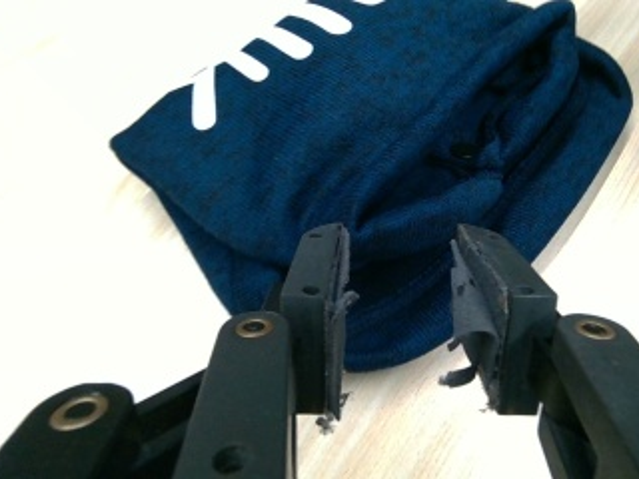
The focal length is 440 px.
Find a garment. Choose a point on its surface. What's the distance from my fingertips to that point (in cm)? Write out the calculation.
Where the fingertips would meet: pixel (400, 268), depth: about 11.4 cm
Garment: pixel (442, 122), depth: about 17.3 cm
Forward = object depth - fingertip depth = 17.3 - 11.4 = 5.9 cm
Right of the fingertips: about 2.2 cm
Down from the fingertips: about -5.4 cm
Distance = sqrt(forward^2 + right^2 + down^2) = sqrt(5.9^2 + 2.2^2 + (-5.4)^2) = 8.3 cm
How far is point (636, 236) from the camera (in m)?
0.200
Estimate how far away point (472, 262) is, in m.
0.098
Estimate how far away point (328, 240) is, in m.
0.100
